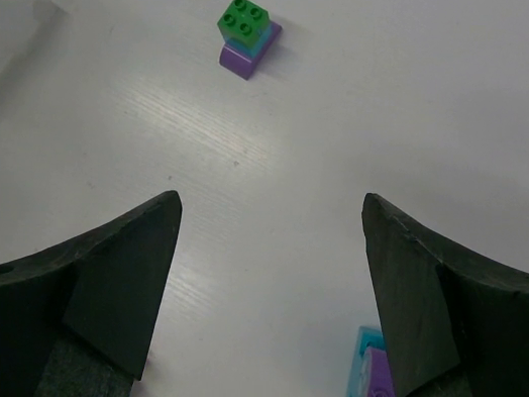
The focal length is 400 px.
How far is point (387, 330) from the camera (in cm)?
11.4
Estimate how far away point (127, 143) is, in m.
0.38
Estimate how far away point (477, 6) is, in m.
0.38
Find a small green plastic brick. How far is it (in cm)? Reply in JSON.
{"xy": [242, 22], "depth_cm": 32.3}
